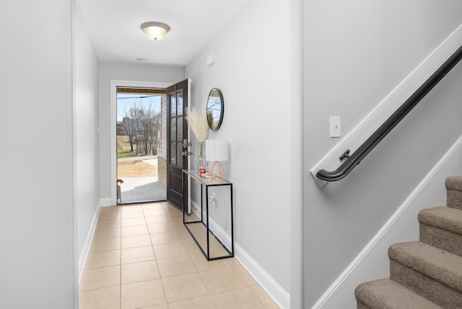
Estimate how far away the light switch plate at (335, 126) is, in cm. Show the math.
Edges: (335, 116), (335, 137)
Real span ~ 12.1 cm
Span in pixels = 137 - 116 = 21 px
Focal length ~ 310 px
Distance from the camera = focal length * real span / span in pixels = 310 * 12.1 / 21 = 178.6 cm
